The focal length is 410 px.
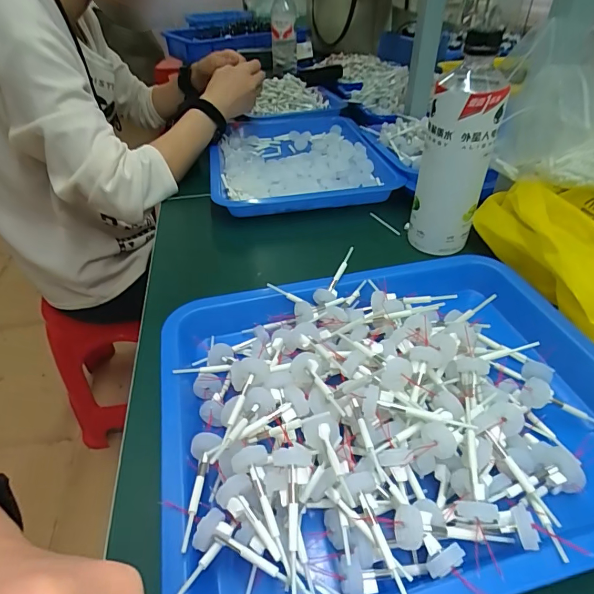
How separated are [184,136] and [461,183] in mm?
445

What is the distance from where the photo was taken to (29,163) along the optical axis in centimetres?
61.5

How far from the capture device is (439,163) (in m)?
0.415

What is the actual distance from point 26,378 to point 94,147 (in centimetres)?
108.6

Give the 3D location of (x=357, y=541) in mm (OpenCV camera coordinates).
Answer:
(34, 137, 228)

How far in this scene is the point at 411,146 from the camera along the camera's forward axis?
634 millimetres

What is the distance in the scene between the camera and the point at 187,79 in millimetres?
810

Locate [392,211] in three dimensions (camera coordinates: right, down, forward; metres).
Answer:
(0.127, -0.113, 0.540)

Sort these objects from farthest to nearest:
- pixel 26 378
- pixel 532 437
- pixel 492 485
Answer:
1. pixel 26 378
2. pixel 532 437
3. pixel 492 485

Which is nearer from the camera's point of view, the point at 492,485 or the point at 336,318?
the point at 492,485

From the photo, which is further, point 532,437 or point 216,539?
point 532,437

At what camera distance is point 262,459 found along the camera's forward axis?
23.9 centimetres

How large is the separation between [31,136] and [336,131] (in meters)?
0.494

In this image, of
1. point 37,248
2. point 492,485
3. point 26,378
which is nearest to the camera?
point 492,485

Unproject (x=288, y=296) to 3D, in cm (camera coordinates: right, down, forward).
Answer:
(-0.7, 0.0, 36.6)

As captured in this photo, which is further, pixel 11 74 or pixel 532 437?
pixel 11 74

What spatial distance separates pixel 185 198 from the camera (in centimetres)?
58.6

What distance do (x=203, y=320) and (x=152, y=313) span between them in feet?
0.924

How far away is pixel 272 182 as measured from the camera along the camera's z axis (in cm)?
58.7

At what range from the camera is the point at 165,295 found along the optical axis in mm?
589

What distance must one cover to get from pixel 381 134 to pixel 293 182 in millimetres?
184

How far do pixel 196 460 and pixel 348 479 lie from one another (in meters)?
0.097

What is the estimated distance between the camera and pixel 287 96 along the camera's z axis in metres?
0.927
